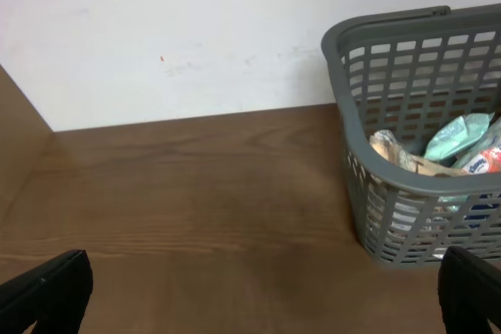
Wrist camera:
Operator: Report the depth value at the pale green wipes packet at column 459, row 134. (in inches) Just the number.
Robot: 20.2
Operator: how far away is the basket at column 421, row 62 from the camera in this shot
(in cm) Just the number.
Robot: 48.1
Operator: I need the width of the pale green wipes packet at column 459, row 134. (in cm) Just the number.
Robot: 4.5
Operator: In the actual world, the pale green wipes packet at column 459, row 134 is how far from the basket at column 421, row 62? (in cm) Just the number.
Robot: 13.5
